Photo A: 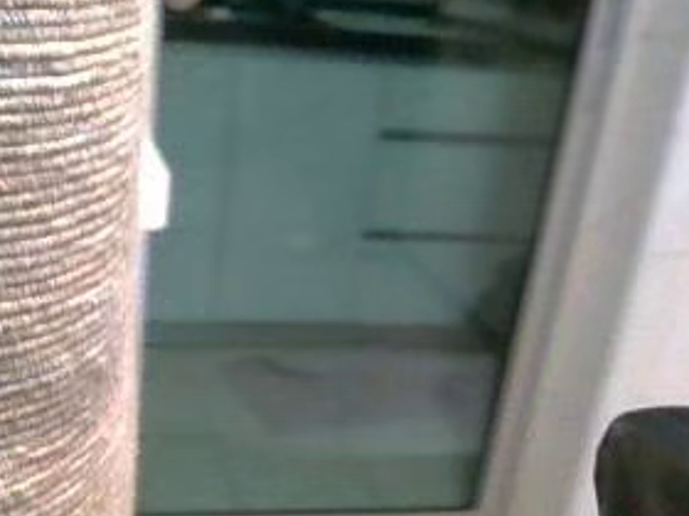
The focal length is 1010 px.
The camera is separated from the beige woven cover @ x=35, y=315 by 4.0 in.
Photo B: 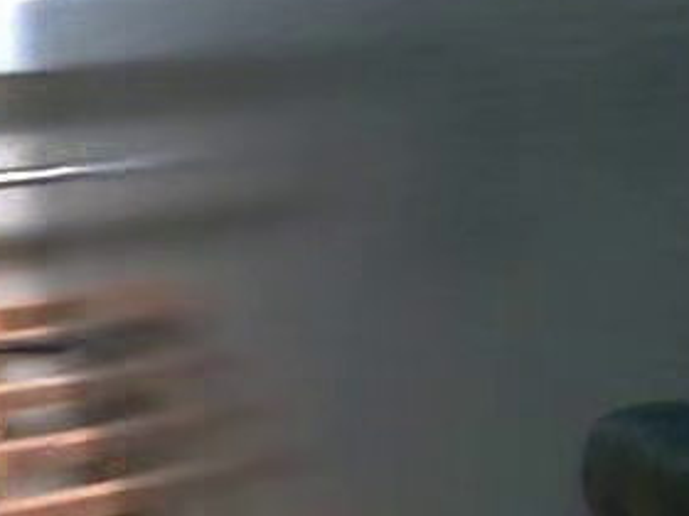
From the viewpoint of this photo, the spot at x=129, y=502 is 15.3 in away.
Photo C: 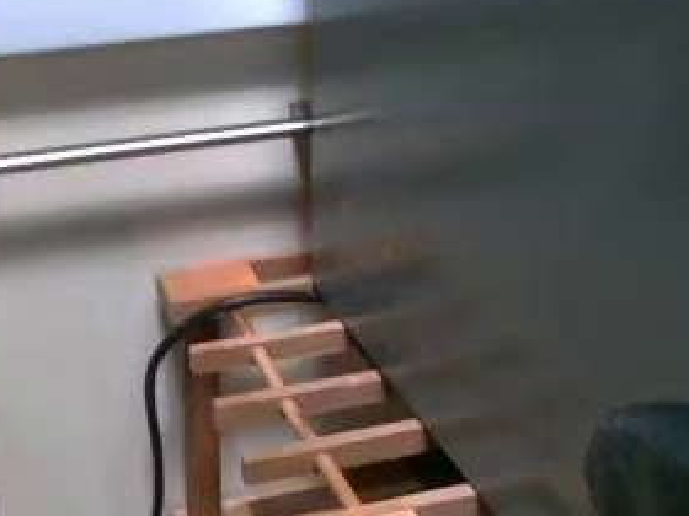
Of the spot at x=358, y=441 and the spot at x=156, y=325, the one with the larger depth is the spot at x=156, y=325.
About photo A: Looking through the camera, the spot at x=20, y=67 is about 3.7 in away.
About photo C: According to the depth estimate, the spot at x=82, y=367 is 21.8 in from the camera.
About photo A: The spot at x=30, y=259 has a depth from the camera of 3.9 in.
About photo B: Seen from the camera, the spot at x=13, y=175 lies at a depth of 19.2 in.
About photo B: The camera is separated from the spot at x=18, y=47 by 18.2 in.
